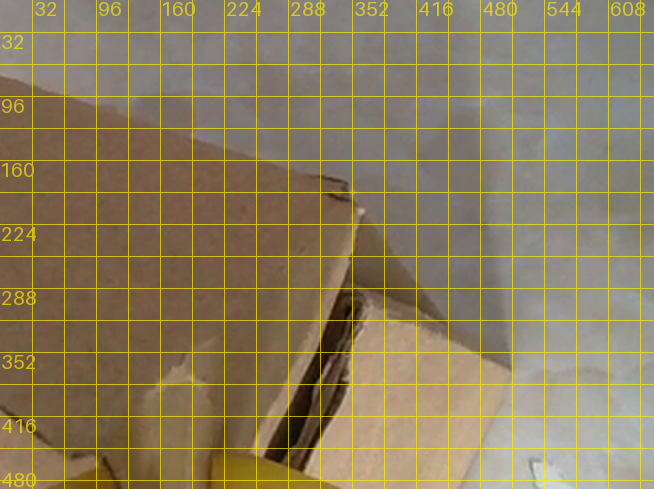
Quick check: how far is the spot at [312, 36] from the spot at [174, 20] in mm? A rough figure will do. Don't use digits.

Fifty-one millimetres

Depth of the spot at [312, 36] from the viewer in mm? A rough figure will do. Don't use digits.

Two hundred seventy-two millimetres

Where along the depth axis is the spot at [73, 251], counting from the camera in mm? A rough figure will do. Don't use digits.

Eighty millimetres

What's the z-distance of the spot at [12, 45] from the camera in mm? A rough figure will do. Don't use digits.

Three hundred nine millimetres

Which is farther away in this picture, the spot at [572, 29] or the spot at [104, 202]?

The spot at [572, 29]

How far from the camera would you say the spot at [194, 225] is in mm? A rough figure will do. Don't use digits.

Eighty-eight millimetres

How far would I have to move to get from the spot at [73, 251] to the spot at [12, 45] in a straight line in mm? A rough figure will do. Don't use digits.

Two hundred fifty-nine millimetres

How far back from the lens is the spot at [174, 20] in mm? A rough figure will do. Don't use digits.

Two hundred eighty-eight millimetres

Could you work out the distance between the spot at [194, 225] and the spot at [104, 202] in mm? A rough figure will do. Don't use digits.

Ten millimetres

